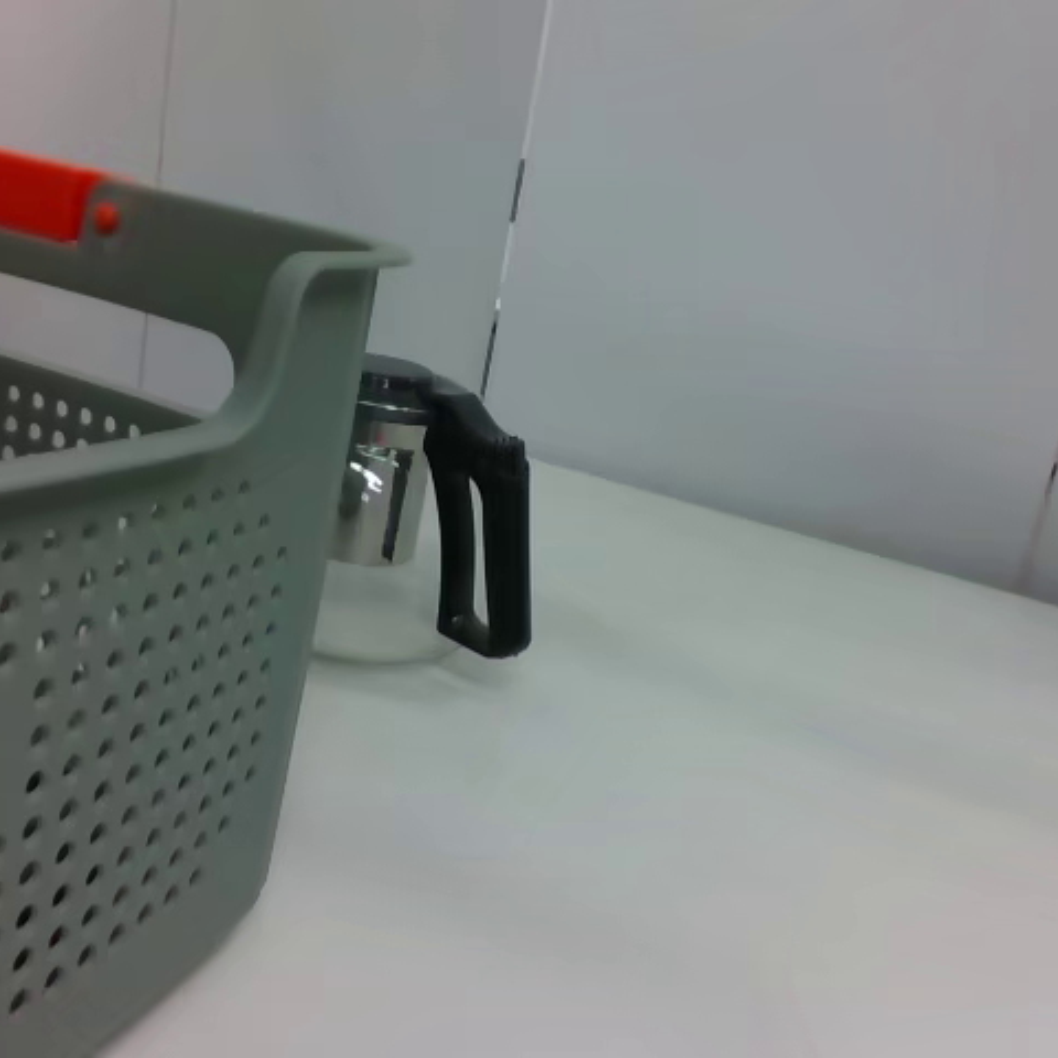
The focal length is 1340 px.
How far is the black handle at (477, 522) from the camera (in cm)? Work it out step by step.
Actual span ~ 10.6 cm
Opposite edges: (475, 394), (481, 652)
Span in the image = sqrt((481 - 475)**2 + (652 - 394)**2) = 258 px
Distance = focal length * actual span / span in the image = 1340 * 10.6 / 258 = 55.1 cm
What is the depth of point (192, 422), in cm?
40.9
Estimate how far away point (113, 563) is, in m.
0.269
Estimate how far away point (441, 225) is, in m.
0.893
